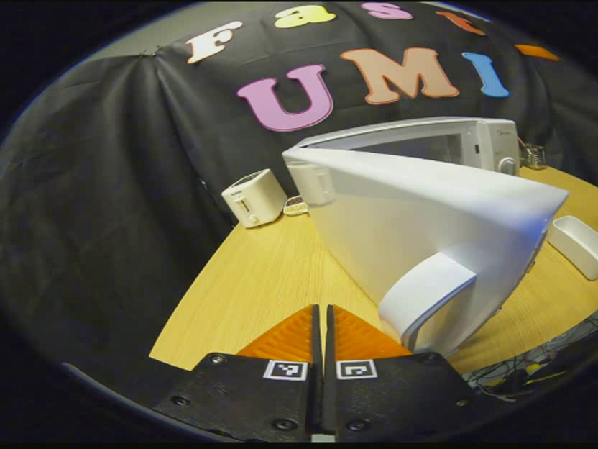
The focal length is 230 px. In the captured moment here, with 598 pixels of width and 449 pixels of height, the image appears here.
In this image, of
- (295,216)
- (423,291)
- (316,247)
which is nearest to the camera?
(423,291)

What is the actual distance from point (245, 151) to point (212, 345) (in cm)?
69.7

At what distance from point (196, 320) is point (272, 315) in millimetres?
170

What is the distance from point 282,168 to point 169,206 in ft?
1.437

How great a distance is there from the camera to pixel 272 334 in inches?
4.12

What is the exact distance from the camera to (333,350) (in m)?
0.088

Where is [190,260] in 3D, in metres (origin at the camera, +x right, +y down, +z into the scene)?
(-0.408, 0.148, 0.785)

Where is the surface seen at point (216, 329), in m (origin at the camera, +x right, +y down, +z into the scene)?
(-0.143, 0.197, 0.332)

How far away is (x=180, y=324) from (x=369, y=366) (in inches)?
17.14

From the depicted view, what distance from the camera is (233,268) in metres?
0.503

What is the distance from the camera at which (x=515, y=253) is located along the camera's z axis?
57mm

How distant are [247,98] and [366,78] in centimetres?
40.4

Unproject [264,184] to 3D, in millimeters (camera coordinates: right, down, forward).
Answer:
(-100, -130, 650)

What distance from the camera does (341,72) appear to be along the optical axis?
594 millimetres

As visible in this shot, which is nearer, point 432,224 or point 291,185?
point 432,224

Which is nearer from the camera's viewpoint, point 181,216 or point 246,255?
point 246,255

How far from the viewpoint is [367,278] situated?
9.77 inches

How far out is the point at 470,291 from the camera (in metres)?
0.082

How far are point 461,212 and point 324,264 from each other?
33.6cm

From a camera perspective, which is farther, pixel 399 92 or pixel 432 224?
pixel 399 92

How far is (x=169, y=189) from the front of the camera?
734 mm

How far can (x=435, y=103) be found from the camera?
1.824ft

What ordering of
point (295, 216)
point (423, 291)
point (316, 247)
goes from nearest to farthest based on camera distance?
point (423, 291)
point (316, 247)
point (295, 216)
